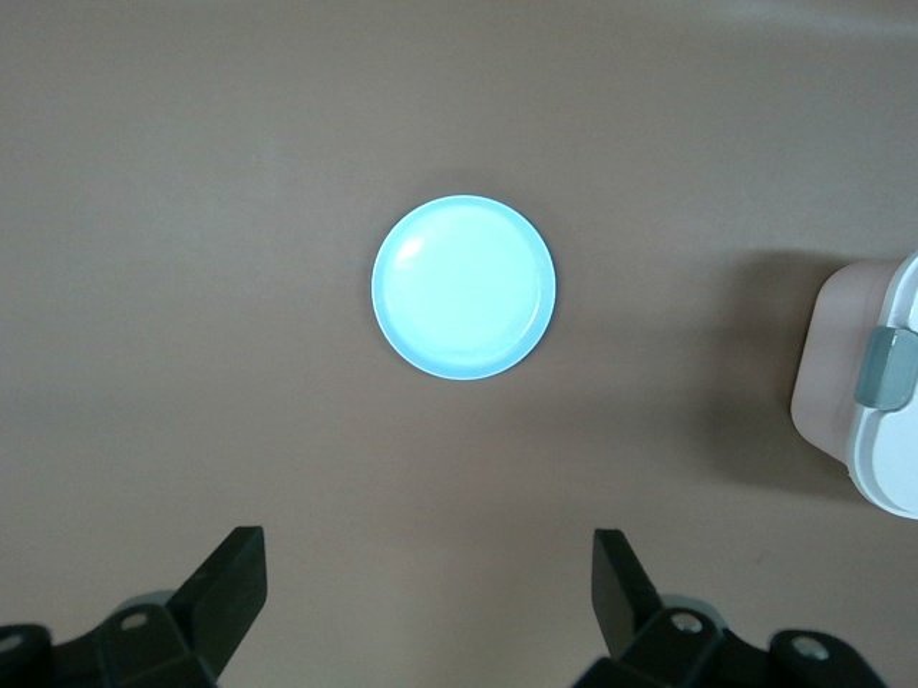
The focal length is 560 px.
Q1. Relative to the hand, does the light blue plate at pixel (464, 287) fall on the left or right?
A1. Confirmed: right.

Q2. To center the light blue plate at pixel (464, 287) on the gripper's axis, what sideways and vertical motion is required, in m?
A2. Move 0.010 meters to the right and 0.091 meters up.

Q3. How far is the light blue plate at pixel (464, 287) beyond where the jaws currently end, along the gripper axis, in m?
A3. Around 0.422 meters to go.

